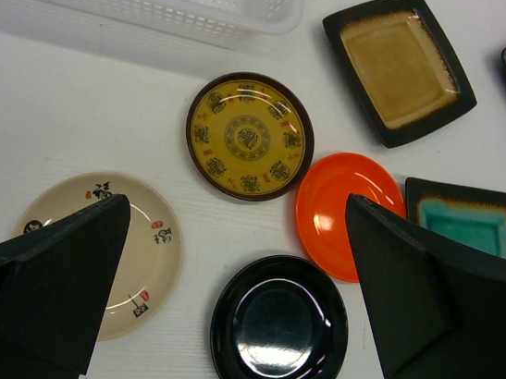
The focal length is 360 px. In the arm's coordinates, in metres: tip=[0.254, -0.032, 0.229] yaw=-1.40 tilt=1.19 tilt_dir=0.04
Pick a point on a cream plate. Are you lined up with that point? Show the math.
Cream plate: pixel (148, 273)
Spot straight below the gripper: (174, 239)
Offset right in the picture ≈ -0.023 m
Offset up in the picture ≈ -0.032 m
Picture right, in the arm's axes = (cos(yaw), sin(yaw)) = (cos(-1.40), sin(-1.40)) = (0.170, -0.985)
Picture up, in the arm's axes = (-sin(yaw), cos(yaw)) = (0.985, 0.170)
Move = offset right * picture right + offset up * picture up = -0.023 * (0.170, -0.985) + (-0.032) * (0.985, 0.170) = (-0.035, 0.017) m
Goal = tip + move = (0.254, -0.032) + (-0.035, 0.017) = (0.219, -0.015) m
Length of the move = sqrt((-0.035)^2 + 0.017^2) = 0.039 m
Lined up (within 0.02 m)? 0.039 >= 0.02, so no
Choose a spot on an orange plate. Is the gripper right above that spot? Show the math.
Orange plate: pixel (341, 175)
Spot straight below the gripper: (174, 239)
Offset right in the picture ≈ 0.195 m
Offset up in the picture ≈ 0.081 m
Picture right, in the arm's axes = (cos(yaw), sin(yaw)) = (cos(-1.40), sin(-1.40)) = (0.170, -0.985)
Picture up, in the arm's axes = (-sin(yaw), cos(yaw)) = (0.985, 0.170)
Move = offset right * picture right + offset up * picture up = 0.195 * (0.170, -0.985) + 0.081 * (0.985, 0.170) = (0.113, -0.178) m
Goal = tip + move = (0.254, -0.032) + (0.113, -0.178) = (0.367, -0.210) m
Length of the move = sqrt(0.113^2 + (-0.178)^2) = 0.211 m
Lined up (within 0.02 m)? 0.211 >= 0.02, so no
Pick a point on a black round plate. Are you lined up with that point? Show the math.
Black round plate: pixel (279, 325)
Spot straight below the gripper: (174, 239)
Offset right in the picture ≈ 0.113 m
Offset up in the picture ≈ -0.084 m
Picture right, in the arm's axes = (cos(yaw), sin(yaw)) = (cos(-1.40), sin(-1.40)) = (0.170, -0.985)
Picture up, in the arm's axes = (-sin(yaw), cos(yaw)) = (0.985, 0.170)
Move = offset right * picture right + offset up * picture up = 0.113 * (0.170, -0.985) + (-0.084) * (0.985, 0.170) = (-0.064, -0.126) m
Goal = tip + move = (0.254, -0.032) + (-0.064, -0.126) = (0.190, -0.158) m
Length of the move = sqrt((-0.064)^2 + (-0.126)^2) = 0.141 m
Lined up (within 0.02 m)? 0.141 >= 0.02, so no
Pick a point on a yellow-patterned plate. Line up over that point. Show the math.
Yellow-patterned plate: pixel (249, 127)
Spot straight below the gripper: (174, 239)
Offset right in the picture ≈ 0.078 m
Offset up in the picture ≈ 0.130 m
Picture right, in the arm's axes = (cos(yaw), sin(yaw)) = (cos(-1.40), sin(-1.40)) = (0.170, -0.985)
Picture up, in the arm's axes = (-sin(yaw), cos(yaw)) = (0.985, 0.170)
Move = offset right * picture right + offset up * picture up = 0.078 * (0.170, -0.985) + 0.130 * (0.985, 0.170) = (0.141, -0.055) m
Goal = tip + move = (0.254, -0.032) + (0.141, -0.055) = (0.395, -0.087) m
Length of the move = sqrt(0.141^2 + (-0.055)^2) = 0.151 m
Lined up before moving (within 0.02 m)? 0.151 >= 0.02, so no
